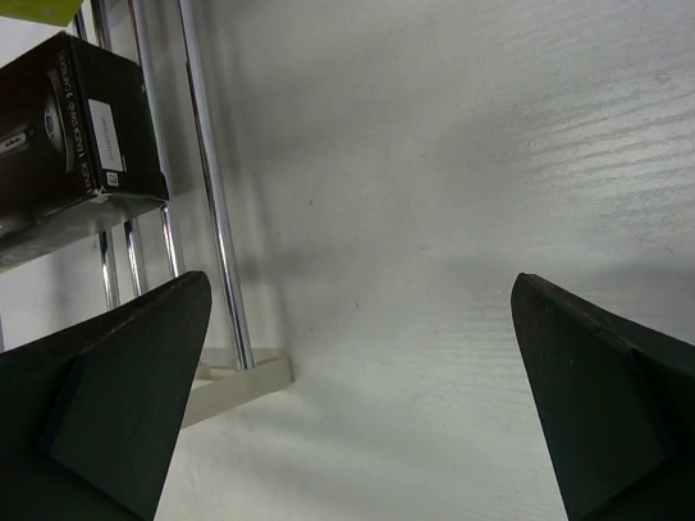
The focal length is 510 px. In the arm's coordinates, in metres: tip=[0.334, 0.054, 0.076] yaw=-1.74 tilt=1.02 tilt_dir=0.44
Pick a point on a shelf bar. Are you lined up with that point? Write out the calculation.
Shelf bar: pixel (214, 184)
Going straight down, the gripper lands at: (474, 247)
Gap right in the picture ≈ -0.148 m
Gap up in the picture ≈ 0.020 m
Picture right, in the arm's axes = (cos(yaw), sin(yaw)) = (cos(-1.74), sin(-1.74)) = (-0.168, -0.986)
Picture up, in the arm's axes = (-sin(yaw), cos(yaw)) = (0.986, -0.168)
Move = gap right · picture right + gap up · picture up = -0.148 · (-0.168, -0.986) + 0.020 · (0.986, -0.168) = (0.045, 0.143) m
Target = tip + move = (0.334, 0.054) + (0.045, 0.143) = (0.379, 0.197) m
Length of the move = √(0.045² + 0.143²) = 0.150 m
Lined up (within 0.02 m)? 0.150 ≥ 0.02, so no
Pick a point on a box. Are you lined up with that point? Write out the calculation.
Box: pixel (58, 156)
Going straight down, the gripper lands at: (474, 247)
Gap right in the picture ≈ -0.213 m
Gap up in the picture ≈ 0.036 m
Picture right, in the arm's axes = (cos(yaw), sin(yaw)) = (cos(-1.74), sin(-1.74)) = (-0.168, -0.986)
Picture up, in the arm's axes = (-sin(yaw), cos(yaw)) = (0.986, -0.168)
Move = gap right · picture right + gap up · picture up = -0.213 · (-0.168, -0.986) + 0.036 · (0.986, -0.168) = (0.071, 0.204) m
Target = tip + move = (0.334, 0.054) + (0.071, 0.204) = (0.405, 0.258) m
Length of the move = √(0.071² + 0.204²) = 0.216 m
Lined up (within 0.02 m)? 0.216 ≥ 0.02, so no
